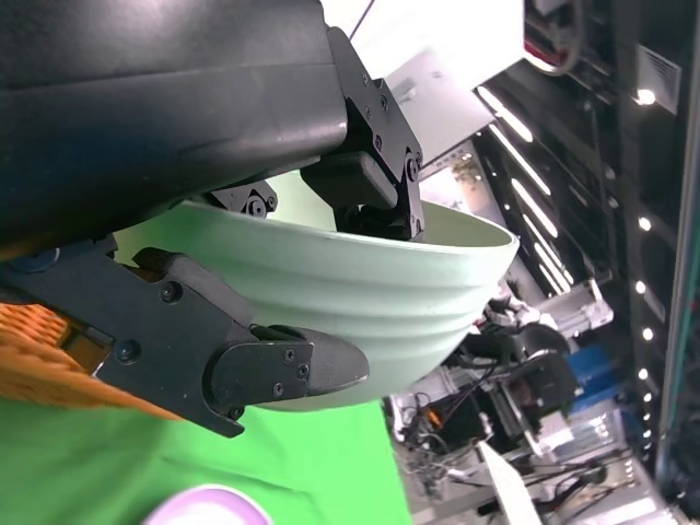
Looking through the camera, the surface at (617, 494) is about 466 centimetres away.
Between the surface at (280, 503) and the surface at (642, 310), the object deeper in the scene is the surface at (642, 310).
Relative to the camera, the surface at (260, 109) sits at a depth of 8 centimetres.
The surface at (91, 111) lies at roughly 6 centimetres from the camera.
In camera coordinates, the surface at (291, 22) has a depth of 9 centimetres.
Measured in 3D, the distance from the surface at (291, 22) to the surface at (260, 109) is 2 centimetres.
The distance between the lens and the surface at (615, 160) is 475 centimetres.
